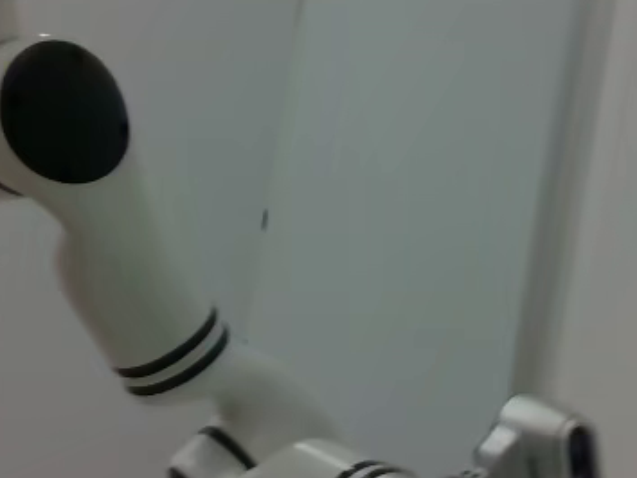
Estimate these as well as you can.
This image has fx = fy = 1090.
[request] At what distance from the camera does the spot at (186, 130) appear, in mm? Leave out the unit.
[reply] 1552
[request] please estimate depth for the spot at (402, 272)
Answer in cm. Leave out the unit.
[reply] 149.0
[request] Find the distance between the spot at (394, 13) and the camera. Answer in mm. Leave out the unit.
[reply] 1492
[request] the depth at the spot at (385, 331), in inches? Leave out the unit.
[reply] 58.7
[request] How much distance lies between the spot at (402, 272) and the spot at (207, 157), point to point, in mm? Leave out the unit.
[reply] 322
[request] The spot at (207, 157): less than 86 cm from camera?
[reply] No.
